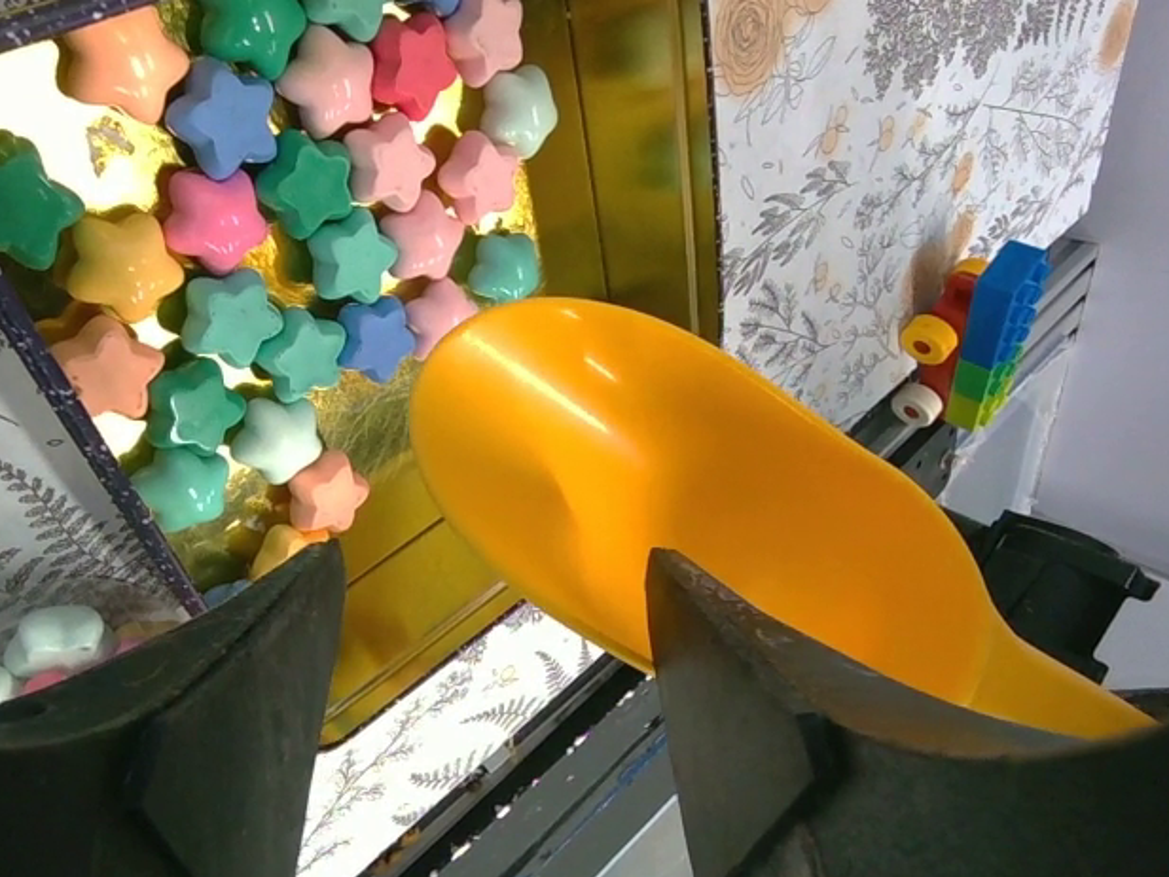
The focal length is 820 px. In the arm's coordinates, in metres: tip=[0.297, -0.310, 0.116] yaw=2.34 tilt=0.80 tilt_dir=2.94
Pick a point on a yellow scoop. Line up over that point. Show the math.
Yellow scoop: pixel (609, 446)
Where the gripper would land: (280, 423)
Gap right in the picture ~ 0.044 m
Gap up in the picture ~ 0.006 m (measured in the arm's xy plane; from this camera angle, the point appears below the landing spot)
Picture right, in the arm's axes = (cos(yaw), sin(yaw)) = (cos(2.34), sin(2.34)) = (-0.696, 0.718)
Picture up, in the arm's axes = (-sin(yaw), cos(yaw)) = (-0.718, -0.696)
Move = gap right * picture right + gap up * picture up = 0.044 * (-0.696, 0.718) + 0.006 * (-0.718, -0.696) = (-0.035, 0.027) m
Goal = tip + move = (0.297, -0.310) + (-0.035, 0.027) = (0.262, -0.283) m
Length of the move = sqrt((-0.035)**2 + 0.027**2) = 0.044 m
Lined up before moving (within 0.02 m)? 0.044 >= 0.02, so no
